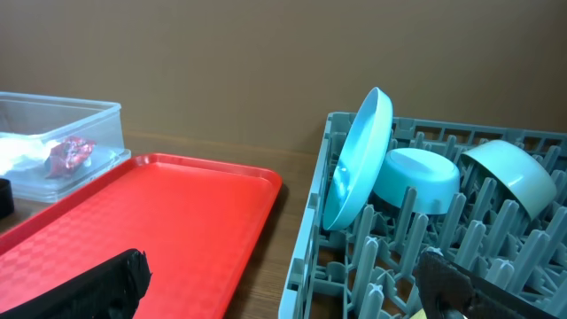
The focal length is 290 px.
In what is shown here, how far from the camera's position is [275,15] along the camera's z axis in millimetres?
540

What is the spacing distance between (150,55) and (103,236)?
0.420 m

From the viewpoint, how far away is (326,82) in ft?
1.868

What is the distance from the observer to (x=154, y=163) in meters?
0.560

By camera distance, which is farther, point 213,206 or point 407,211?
point 213,206

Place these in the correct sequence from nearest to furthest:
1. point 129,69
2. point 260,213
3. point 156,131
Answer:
point 260,213 → point 129,69 → point 156,131

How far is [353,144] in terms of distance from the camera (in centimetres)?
43.2

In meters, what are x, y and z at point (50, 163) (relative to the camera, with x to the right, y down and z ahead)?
(-0.351, 0.007, 0.434)

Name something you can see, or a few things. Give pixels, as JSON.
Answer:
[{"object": "plate", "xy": [359, 164]}]

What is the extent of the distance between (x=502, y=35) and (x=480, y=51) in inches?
1.48

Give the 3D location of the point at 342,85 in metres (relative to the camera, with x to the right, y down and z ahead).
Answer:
(0.122, -0.144, 0.564)

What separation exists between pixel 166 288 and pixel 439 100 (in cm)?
54.0

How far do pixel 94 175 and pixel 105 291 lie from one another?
1.695 feet

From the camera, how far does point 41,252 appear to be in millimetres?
342

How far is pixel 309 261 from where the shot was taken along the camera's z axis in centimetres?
26.5

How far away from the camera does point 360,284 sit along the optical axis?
266 millimetres

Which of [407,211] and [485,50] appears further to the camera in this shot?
[485,50]

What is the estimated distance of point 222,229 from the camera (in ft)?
1.285
